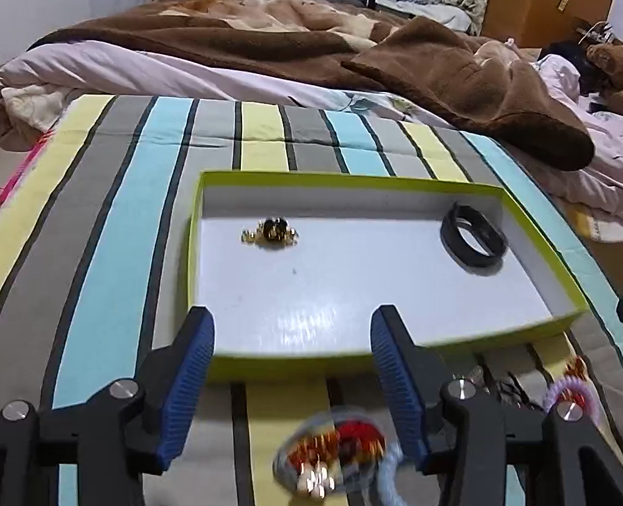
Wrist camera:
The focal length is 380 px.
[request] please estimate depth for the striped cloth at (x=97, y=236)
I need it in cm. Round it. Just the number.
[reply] 24
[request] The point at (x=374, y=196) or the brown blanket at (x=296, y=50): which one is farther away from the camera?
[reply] brown blanket at (x=296, y=50)
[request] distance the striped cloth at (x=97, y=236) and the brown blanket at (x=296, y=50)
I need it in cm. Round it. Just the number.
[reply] 65
